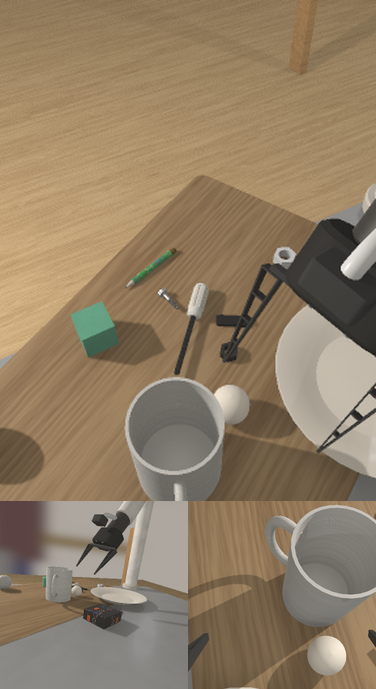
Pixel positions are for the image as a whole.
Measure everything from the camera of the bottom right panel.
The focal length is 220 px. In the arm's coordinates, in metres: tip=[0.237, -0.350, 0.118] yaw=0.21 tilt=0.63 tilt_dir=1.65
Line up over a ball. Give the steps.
Ball: at (326, 655)
Spot straight below the gripper: (280, 651)
Offset right in the picture ~ 0.042 m
Offset up in the picture ~ -0.009 m
Picture right, in the arm's axes = (cos(yaw), sin(yaw)) = (cos(0.21), sin(0.21)) = (0.978, 0.208)
Picture up, in the arm's axes = (-sin(yaw), cos(yaw)) = (-0.208, 0.978)
Move = offset right * picture right + offset up * picture up = 0.042 * (0.978, 0.208) + (-0.009) * (-0.208, 0.978) = (0.043, 0.000) m
Target = tip + move = (0.237, -0.350) + (0.043, 0.000) = (0.280, -0.350) m
Length of the move = sqrt(0.043**2 + 0.000**2) = 0.043 m
Lined up before the move (within 0.02 m)? 0.043 >= 0.02, so no
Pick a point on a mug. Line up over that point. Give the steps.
Mug: at (331, 561)
Spot straight below the gripper: (280, 651)
Offset right in the picture ~ 0.063 m
Offset up in the picture ~ 0.104 m
Picture right, in the arm's axes = (cos(yaw), sin(yaw)) = (cos(0.21), sin(0.21)) = (0.978, 0.208)
Picture up, in the arm's axes = (-sin(yaw), cos(yaw)) = (-0.208, 0.978)
Move = offset right * picture right + offset up * picture up = 0.063 * (0.978, 0.208) + 0.104 * (-0.208, 0.978) = (0.040, 0.115) m
Target = tip + move = (0.237, -0.350) + (0.040, 0.115) = (0.277, -0.235) m
Length of the move = sqrt(0.040**2 + 0.115**2) = 0.122 m
Lined up before the move (within 0.02 m)? 0.122 >= 0.02, so no
